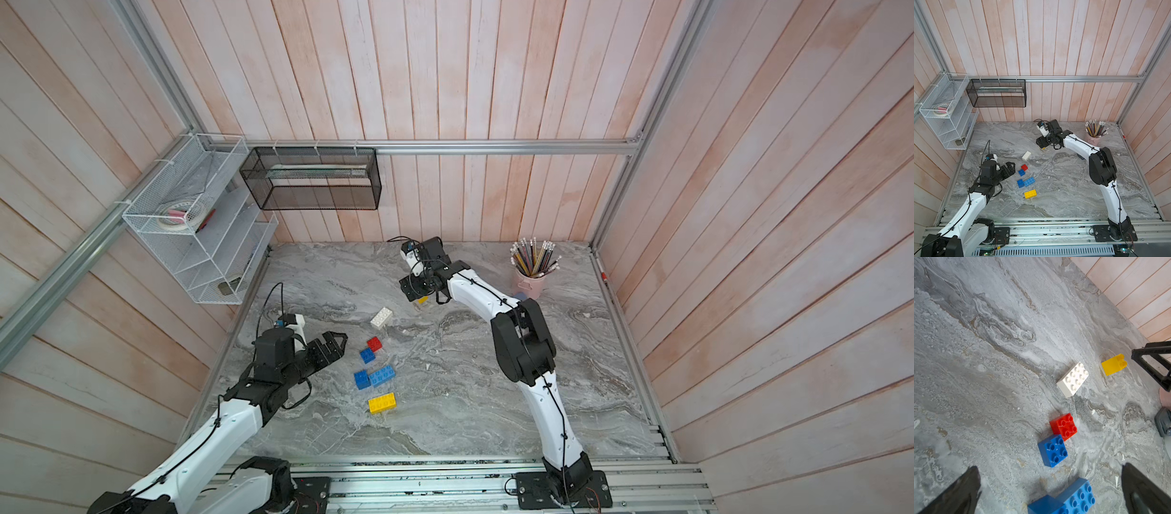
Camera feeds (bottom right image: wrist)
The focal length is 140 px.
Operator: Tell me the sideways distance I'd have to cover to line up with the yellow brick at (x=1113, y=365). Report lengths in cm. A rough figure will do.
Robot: right by 14 cm
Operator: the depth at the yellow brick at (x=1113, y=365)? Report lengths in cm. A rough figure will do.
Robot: roughly 32 cm
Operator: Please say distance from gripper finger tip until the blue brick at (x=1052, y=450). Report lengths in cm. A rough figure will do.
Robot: roughly 10 cm
